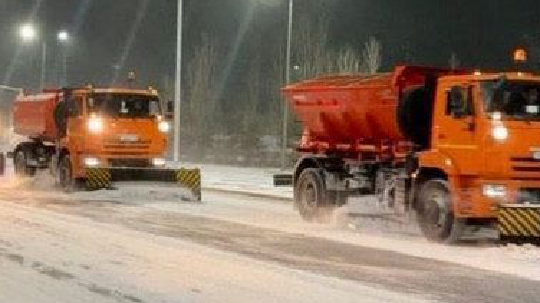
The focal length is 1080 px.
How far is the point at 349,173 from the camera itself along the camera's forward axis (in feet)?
70.4

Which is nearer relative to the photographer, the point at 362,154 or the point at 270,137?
the point at 362,154

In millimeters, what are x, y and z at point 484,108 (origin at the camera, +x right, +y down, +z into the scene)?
(3499, -702, 17617)

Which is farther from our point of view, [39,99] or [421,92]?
[39,99]

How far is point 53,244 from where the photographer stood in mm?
15997

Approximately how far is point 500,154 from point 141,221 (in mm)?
6901

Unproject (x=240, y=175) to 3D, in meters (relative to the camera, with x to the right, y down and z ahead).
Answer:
(-1.23, 1.02, 44.82)

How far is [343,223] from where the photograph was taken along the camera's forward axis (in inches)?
853

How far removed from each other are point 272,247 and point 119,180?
34.2ft

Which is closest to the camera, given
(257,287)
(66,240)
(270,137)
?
(257,287)

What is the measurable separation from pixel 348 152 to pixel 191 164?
1581 inches

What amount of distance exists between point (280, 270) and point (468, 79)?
583 cm

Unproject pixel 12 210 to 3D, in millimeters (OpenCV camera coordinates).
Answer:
(-5285, 1207, 21964)

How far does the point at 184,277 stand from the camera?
13.0 m

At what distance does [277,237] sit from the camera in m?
18.3

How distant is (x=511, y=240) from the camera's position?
16.8 m

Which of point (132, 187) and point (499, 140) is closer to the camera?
point (499, 140)

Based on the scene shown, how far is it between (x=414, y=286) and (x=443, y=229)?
542cm

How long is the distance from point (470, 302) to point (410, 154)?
25.3 ft

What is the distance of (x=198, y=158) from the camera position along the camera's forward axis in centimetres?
6600

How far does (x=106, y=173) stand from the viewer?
26.3 metres

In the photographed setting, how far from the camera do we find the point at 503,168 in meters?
17.3

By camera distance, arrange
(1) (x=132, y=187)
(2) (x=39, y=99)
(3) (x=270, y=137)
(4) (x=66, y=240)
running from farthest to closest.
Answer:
1. (3) (x=270, y=137)
2. (2) (x=39, y=99)
3. (1) (x=132, y=187)
4. (4) (x=66, y=240)
